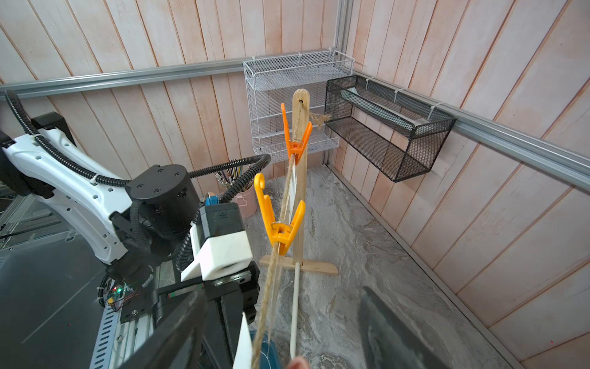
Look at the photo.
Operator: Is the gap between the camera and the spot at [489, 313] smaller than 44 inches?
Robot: yes
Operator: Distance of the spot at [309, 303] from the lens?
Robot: 53.1 centimetres
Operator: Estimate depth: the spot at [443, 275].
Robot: 56.7 centimetres
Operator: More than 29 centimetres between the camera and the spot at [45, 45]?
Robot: yes
